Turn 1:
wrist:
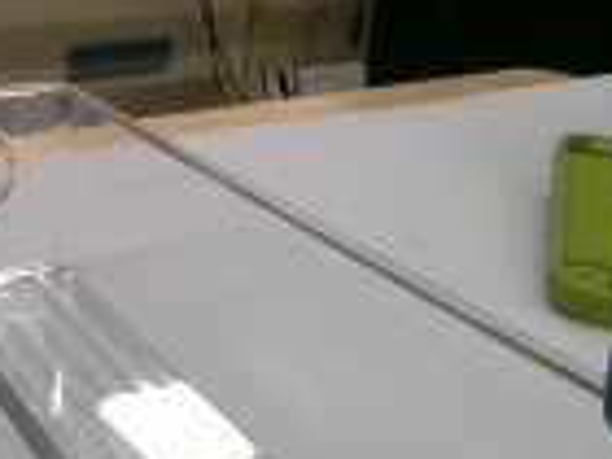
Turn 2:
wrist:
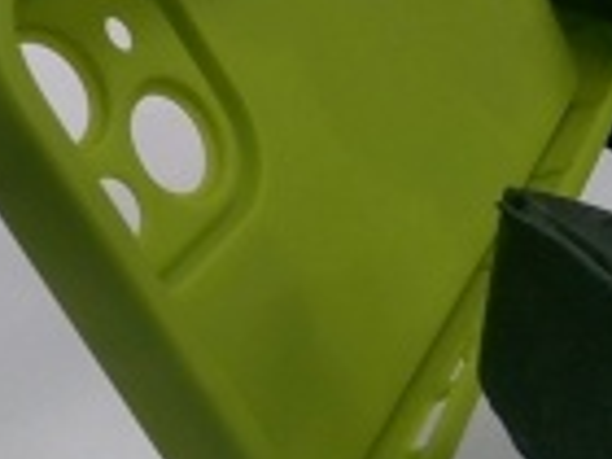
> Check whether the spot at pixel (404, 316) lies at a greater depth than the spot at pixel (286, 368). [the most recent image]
Yep.
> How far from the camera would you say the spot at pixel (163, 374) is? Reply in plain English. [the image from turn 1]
The spot at pixel (163, 374) has a depth from the camera of 30.2 cm.
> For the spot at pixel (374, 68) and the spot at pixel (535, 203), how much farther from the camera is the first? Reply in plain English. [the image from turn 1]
Seen from the camera, the spot at pixel (374, 68) lies further off than the spot at pixel (535, 203) by about 122.1 cm.
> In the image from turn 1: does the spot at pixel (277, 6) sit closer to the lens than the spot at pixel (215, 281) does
Nope.
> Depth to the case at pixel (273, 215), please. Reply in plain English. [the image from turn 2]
The camera is separated from the case at pixel (273, 215) by 12.0 cm.
